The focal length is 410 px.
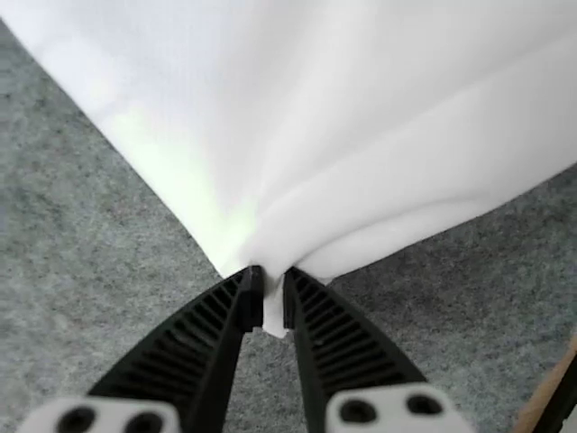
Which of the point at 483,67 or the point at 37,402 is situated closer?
the point at 483,67

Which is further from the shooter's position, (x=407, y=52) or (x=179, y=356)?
(x=407, y=52)

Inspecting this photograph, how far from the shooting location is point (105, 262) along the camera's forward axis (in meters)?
0.153

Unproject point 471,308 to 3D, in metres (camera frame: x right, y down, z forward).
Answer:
(0.075, 0.037, 0.161)

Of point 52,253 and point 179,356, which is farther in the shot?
point 52,253

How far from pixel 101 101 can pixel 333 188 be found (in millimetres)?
76

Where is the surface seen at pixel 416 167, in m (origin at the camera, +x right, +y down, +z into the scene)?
(0.044, -0.014, 0.129)

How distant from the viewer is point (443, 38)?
0.381 feet

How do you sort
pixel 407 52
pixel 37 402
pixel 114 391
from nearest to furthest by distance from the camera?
pixel 114 391 < pixel 407 52 < pixel 37 402

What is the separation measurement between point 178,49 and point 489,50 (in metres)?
0.089

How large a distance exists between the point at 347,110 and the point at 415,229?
4.7 centimetres

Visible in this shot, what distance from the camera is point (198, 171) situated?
133mm

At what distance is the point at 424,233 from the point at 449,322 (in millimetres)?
47

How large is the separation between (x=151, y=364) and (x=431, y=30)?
0.112 m

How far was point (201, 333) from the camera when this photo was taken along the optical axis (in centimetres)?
9.9

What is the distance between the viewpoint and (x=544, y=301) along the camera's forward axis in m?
0.159

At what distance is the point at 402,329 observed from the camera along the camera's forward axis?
0.543 ft

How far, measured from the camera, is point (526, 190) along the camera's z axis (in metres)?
0.136

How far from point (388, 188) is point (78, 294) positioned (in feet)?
0.400

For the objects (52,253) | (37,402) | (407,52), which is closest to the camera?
(407,52)

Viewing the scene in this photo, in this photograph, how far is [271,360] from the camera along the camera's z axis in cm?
17.2

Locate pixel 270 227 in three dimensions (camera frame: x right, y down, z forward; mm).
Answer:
(-2, 5, 138)

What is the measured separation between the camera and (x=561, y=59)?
0.118 metres
